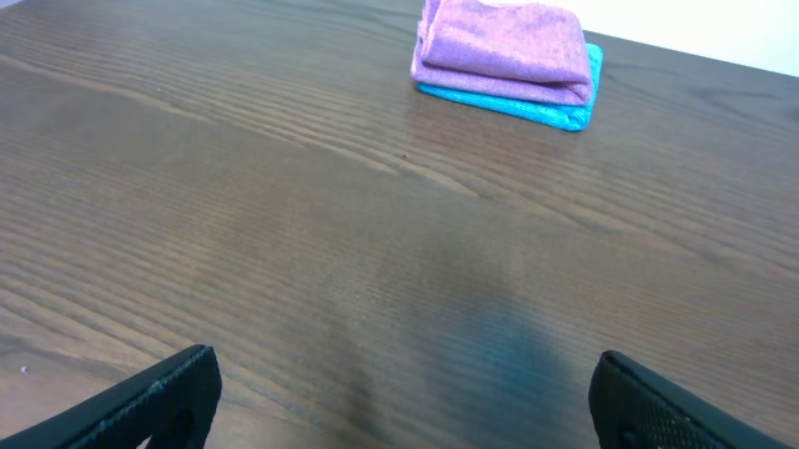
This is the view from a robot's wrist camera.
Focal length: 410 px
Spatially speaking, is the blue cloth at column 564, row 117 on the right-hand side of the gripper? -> yes
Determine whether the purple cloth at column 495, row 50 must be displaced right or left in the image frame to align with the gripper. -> left
